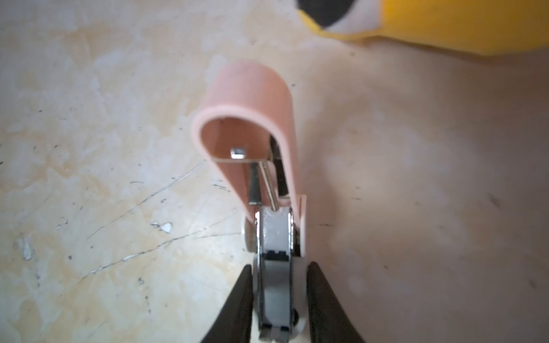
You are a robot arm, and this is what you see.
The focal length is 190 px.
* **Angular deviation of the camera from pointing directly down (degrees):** 13°
